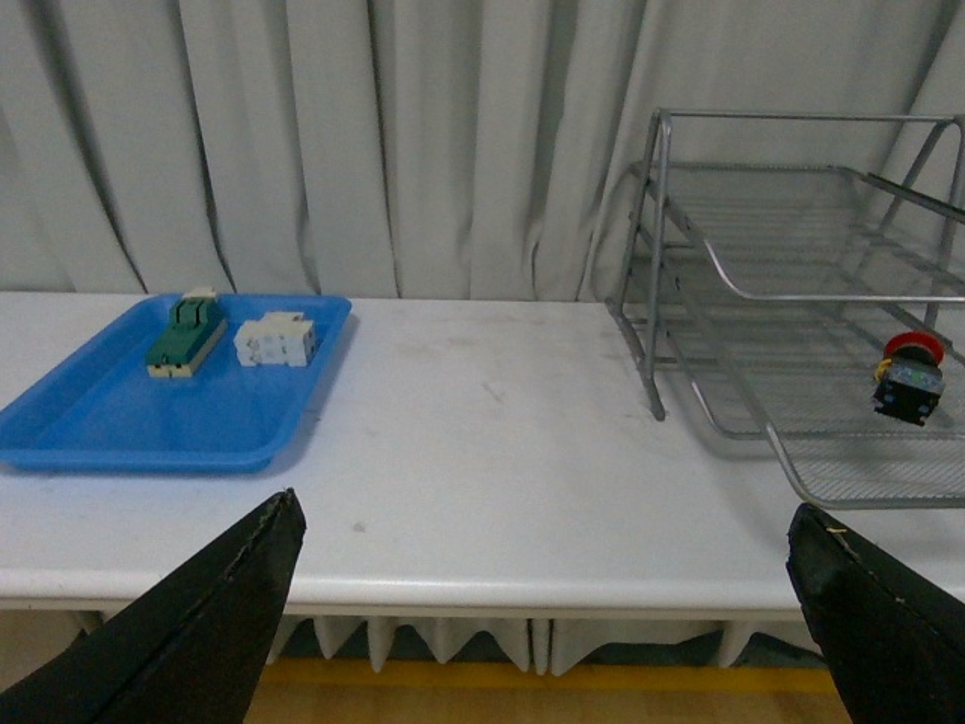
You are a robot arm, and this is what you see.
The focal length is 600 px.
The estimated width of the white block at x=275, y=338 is 8.4 centimeters.
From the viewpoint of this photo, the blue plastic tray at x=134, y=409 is 58.8 centimeters away.
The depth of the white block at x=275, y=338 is 64.5 centimeters.
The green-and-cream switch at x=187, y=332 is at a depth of 66.2 centimeters.
